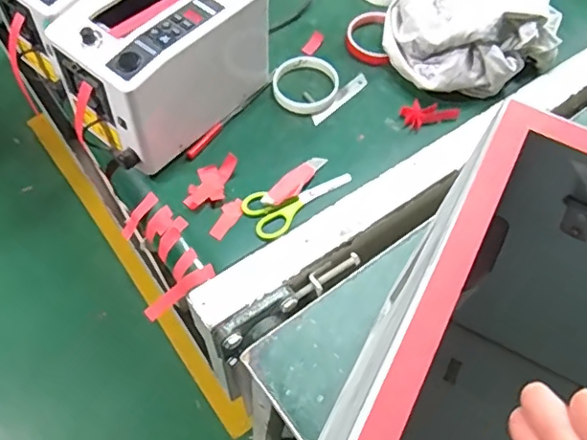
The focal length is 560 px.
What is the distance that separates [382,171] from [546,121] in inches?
13.64

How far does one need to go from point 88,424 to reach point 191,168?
0.956 m

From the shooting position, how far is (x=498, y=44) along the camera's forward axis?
2.262ft

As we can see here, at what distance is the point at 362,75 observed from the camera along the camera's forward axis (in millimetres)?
744

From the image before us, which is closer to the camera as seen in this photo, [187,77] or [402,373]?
[402,373]

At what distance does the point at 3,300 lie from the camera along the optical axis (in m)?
1.356

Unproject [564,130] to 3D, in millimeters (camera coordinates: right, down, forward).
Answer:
(150, -50, 315)

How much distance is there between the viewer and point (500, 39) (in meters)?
0.687

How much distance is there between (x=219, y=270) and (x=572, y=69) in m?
0.536

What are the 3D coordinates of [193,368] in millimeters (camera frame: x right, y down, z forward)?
(-225, 336, 1248)

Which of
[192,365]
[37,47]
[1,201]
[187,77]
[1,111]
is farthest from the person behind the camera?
[1,111]

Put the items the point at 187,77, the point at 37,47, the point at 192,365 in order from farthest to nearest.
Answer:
the point at 192,365 > the point at 37,47 > the point at 187,77

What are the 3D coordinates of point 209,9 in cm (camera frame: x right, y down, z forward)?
(-8.9, -22.3, 58.9)

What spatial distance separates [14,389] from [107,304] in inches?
11.51

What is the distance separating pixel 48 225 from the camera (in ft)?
4.655

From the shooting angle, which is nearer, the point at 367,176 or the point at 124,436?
the point at 367,176

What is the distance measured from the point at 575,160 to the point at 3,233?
141.1 cm

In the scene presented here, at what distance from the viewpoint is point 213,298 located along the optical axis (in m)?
0.571

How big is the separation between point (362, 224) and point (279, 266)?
0.344 feet

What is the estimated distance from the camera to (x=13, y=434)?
4.253ft

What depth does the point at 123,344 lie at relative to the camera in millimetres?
1384

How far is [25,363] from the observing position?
1.341 metres

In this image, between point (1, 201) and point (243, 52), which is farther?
point (1, 201)
